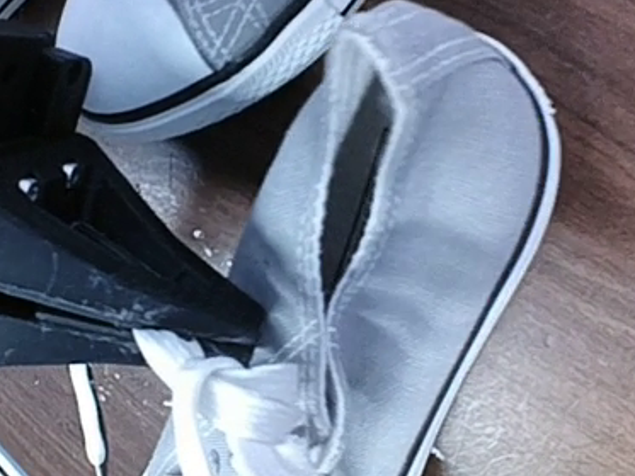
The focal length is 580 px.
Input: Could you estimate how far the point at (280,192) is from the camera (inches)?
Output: 5.2 inches
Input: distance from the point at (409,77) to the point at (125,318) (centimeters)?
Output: 7.6 centimeters
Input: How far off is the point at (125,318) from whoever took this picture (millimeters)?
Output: 119 millimeters
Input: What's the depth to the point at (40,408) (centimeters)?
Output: 26.7 centimeters
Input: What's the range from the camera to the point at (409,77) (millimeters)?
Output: 92 millimeters
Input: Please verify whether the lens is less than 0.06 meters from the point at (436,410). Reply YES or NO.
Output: NO
